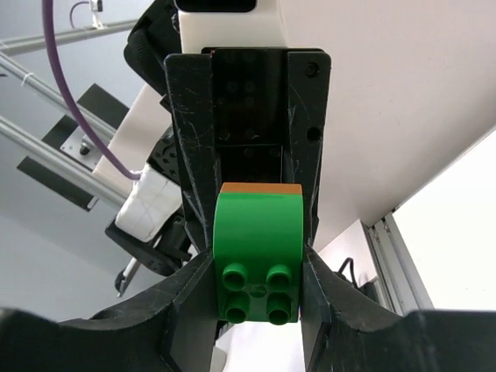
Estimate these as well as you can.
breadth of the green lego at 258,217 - 3 centimeters
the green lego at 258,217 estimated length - 5 centimeters
